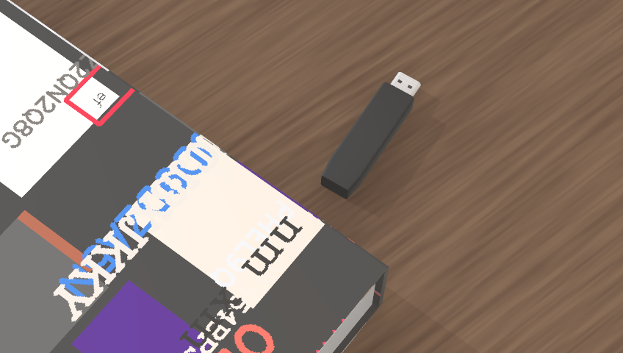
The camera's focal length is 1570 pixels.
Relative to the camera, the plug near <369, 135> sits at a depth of 48.0 cm.
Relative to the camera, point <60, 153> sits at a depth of 45.2 cm.
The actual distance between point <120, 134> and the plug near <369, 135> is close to 7.8 cm.
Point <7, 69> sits 46.4 cm from the camera.
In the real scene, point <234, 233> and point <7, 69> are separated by 8.6 cm, point to point.
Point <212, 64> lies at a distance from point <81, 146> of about 6.4 cm.
